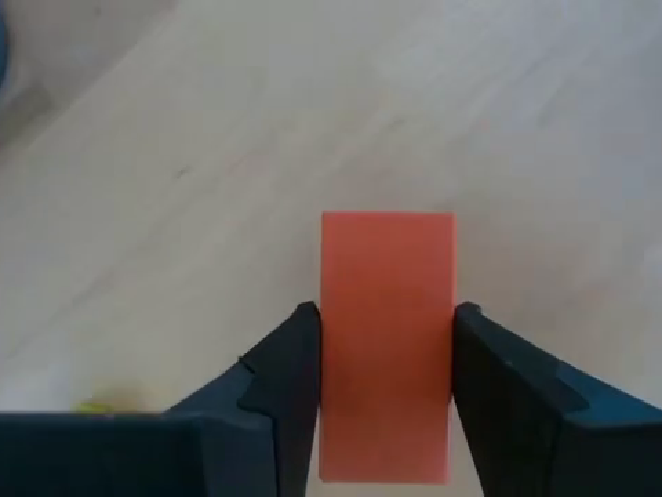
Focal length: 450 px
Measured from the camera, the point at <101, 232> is 14 centimeters away.
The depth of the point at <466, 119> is 13 centimeters.
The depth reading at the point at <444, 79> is 13 centimeters.
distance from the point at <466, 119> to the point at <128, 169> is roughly 10 centimeters
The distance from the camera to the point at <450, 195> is 13 centimeters.
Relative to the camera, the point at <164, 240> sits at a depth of 14 centimeters.
